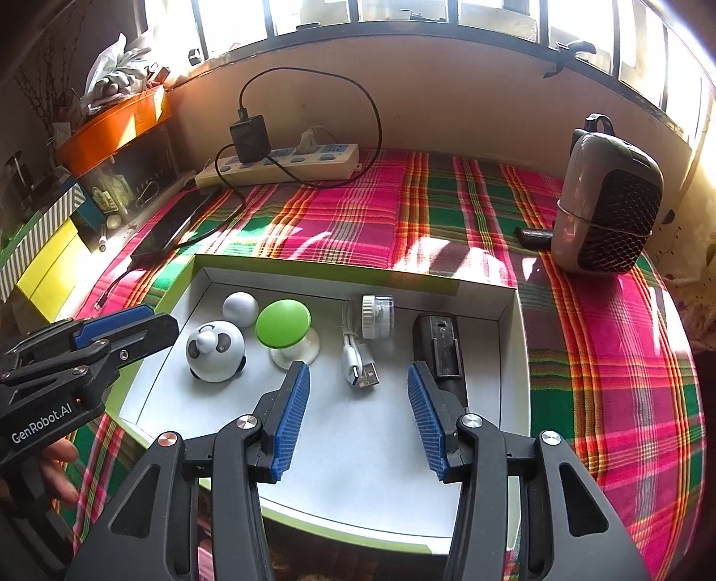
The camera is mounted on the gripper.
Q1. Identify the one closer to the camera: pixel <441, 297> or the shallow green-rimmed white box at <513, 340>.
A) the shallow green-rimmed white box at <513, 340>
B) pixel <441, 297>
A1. A)

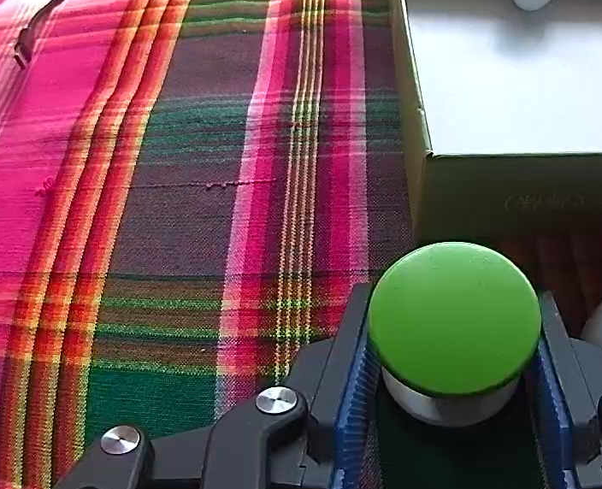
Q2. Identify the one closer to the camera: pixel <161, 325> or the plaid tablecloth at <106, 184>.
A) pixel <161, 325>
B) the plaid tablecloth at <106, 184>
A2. A)

